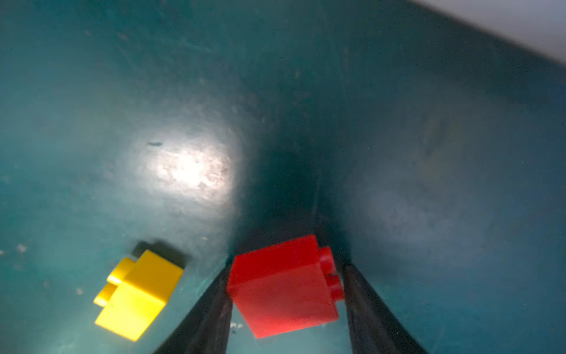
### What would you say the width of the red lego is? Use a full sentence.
The true width of the red lego is 0.046m.

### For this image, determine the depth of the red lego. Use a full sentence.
The z-distance from the camera to the red lego is 0.081m.

